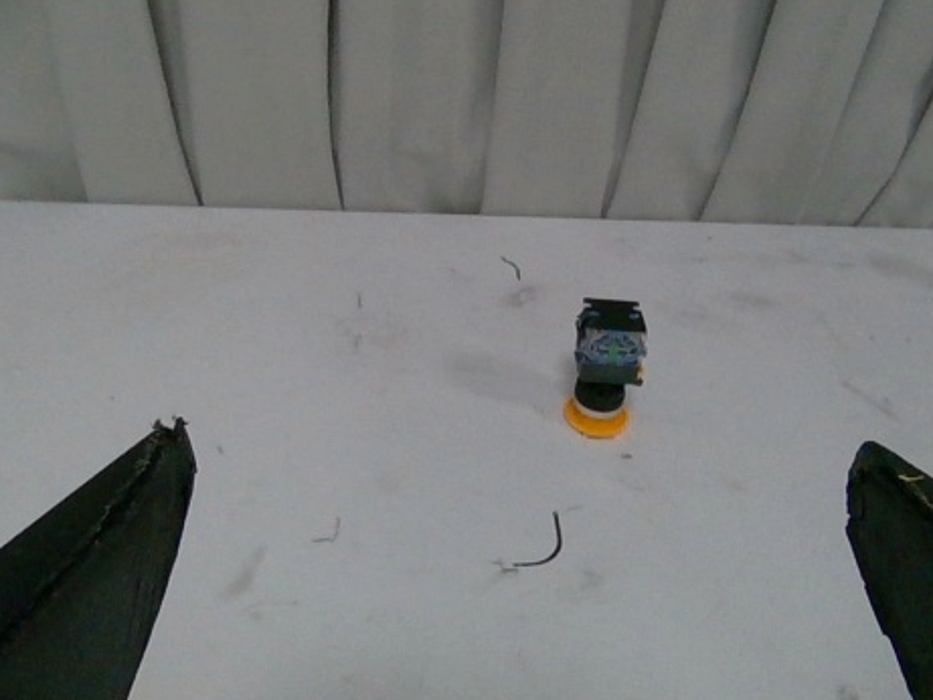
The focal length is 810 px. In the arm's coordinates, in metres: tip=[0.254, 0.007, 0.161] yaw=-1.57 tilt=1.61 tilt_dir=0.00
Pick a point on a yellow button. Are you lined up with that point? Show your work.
Yellow button: pixel (604, 367)
Where the gripper would land, going straight down: below the image
Offset right in the image ~ 0.092 m
Offset up in the image ~ 0.286 m
Image right, in the arm's axes = (cos(yaw), sin(yaw)) = (cos(-1.57), sin(-1.57)) = (0.001, -1.000)
Image up, in the arm's axes = (-sin(yaw), cos(yaw)) = (1.000, 0.001)
Move = offset right * image right + offset up * image up = 0.092 * (0.001, -1.000) + 0.286 * (1.000, 0.001) = (0.286, -0.092) m
New position = tip + move = (0.254, 0.007) + (0.286, -0.092) = (0.540, -0.085) m
Length of the move = sqrt(0.286**2 + (-0.092)**2) = 0.300 m
Lined up (within 0.02 m)? 0.300 >= 0.02, so no
